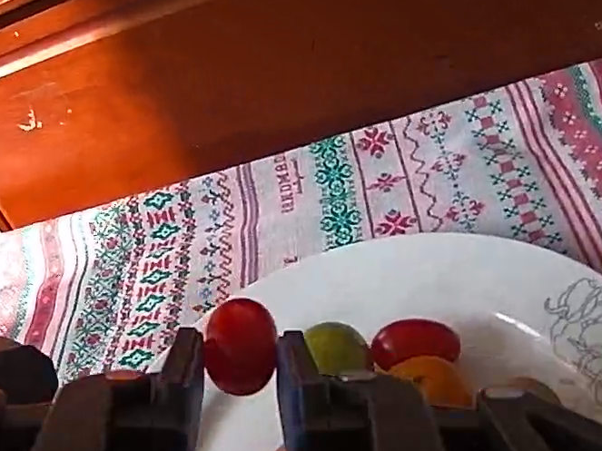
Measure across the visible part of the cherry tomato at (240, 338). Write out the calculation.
Physical span ≈ 2.0 cm
Endpoints: (240, 299), (240, 395)
Span in pixels = 395 - 299 = 96 px
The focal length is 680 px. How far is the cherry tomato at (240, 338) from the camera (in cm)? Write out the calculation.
Distance = focal length × physical span / span in pixels = 680 × 2.0 / 96 = 14.2 cm
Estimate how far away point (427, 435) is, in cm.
7.8
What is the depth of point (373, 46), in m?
0.329
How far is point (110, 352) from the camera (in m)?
0.296
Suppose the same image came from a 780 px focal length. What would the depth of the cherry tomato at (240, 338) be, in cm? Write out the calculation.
Distance = focal length × physical span / span in pixels = 780 × 2.0 / 96 = 16.2 cm
